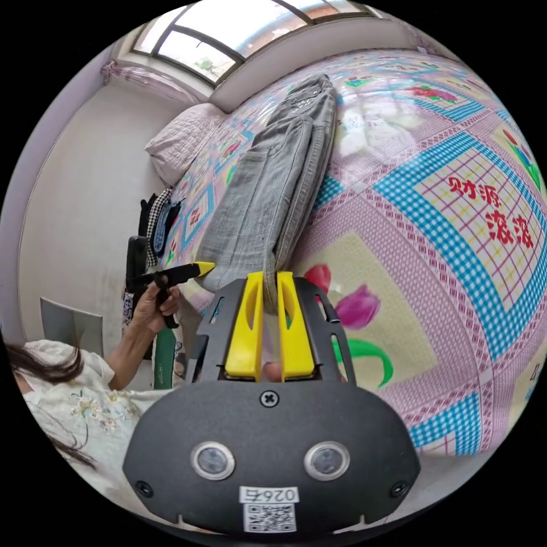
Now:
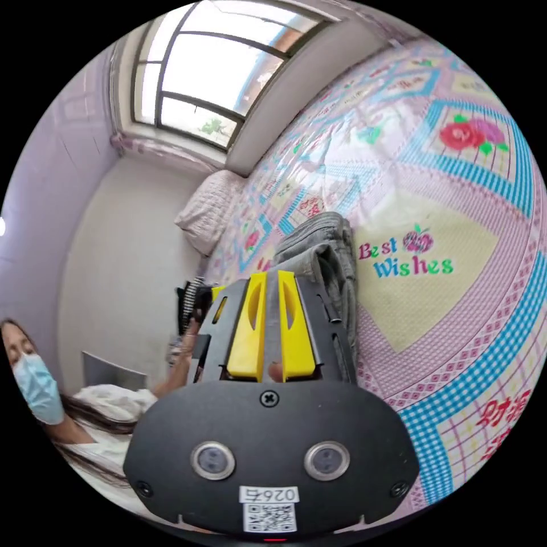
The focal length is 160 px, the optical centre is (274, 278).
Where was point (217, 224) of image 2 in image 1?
[188, 152]
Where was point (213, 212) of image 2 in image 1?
[187, 140]
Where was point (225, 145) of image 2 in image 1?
[215, 80]
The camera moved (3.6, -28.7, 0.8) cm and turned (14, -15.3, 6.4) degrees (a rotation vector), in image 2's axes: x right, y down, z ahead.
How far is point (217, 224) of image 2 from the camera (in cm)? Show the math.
Same point in image 1: (188, 152)
Lens distortion: too large to triangulate
Depth ≈ 196.4 cm
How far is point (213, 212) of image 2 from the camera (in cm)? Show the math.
Same point in image 1: (187, 140)
Lens distortion: too large to triangulate
Depth ≈ 193.1 cm
